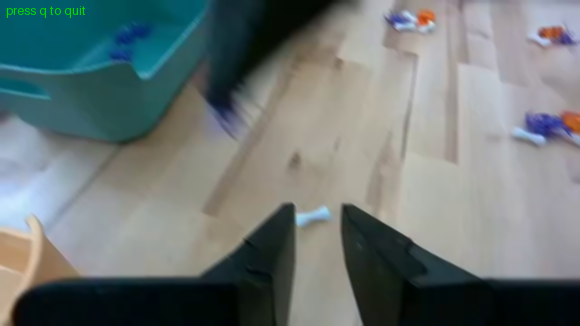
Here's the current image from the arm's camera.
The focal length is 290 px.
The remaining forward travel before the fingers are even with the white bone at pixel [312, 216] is 9 cm.
